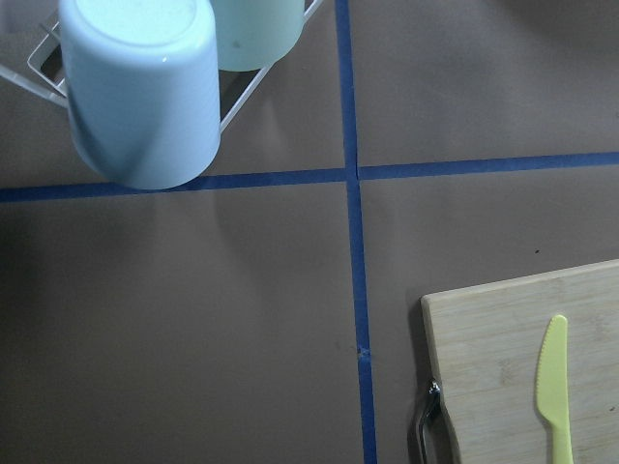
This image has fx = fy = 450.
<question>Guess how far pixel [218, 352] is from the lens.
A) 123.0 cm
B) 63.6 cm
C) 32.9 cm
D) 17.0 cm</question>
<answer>C) 32.9 cm</answer>
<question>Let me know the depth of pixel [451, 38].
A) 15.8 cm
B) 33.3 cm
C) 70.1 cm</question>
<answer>B) 33.3 cm</answer>
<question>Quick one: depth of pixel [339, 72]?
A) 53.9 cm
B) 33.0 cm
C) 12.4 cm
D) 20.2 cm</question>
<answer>B) 33.0 cm</answer>
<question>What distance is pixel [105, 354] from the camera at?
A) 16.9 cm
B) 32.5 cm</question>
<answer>B) 32.5 cm</answer>
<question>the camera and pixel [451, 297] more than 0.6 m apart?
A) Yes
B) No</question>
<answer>B) No</answer>
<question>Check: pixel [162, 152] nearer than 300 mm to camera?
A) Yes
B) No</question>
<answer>A) Yes</answer>
